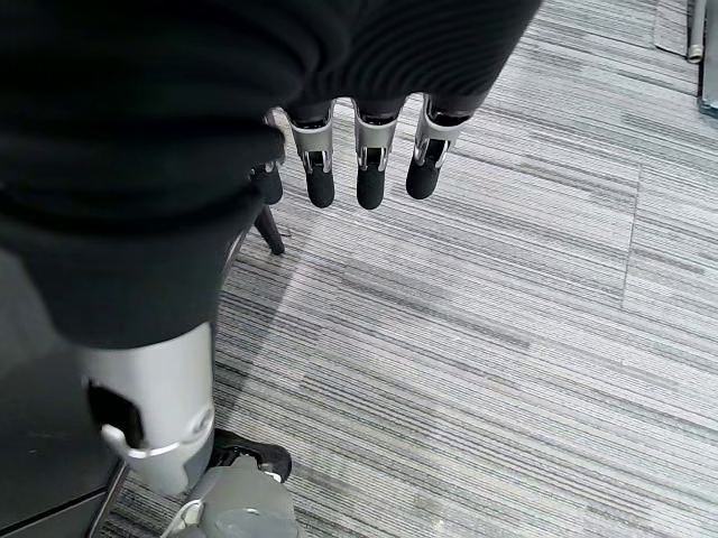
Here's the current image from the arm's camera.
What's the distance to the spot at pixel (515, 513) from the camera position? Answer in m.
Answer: 0.497 metres.
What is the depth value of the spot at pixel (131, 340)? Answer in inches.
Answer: 2.4 inches.
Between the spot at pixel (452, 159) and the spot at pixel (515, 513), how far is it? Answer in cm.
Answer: 58.3 centimetres.
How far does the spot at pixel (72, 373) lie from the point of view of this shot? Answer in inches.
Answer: 9.3 inches.
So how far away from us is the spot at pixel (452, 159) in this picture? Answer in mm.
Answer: 663 millimetres.
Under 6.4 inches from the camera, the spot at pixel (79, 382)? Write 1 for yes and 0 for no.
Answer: 0
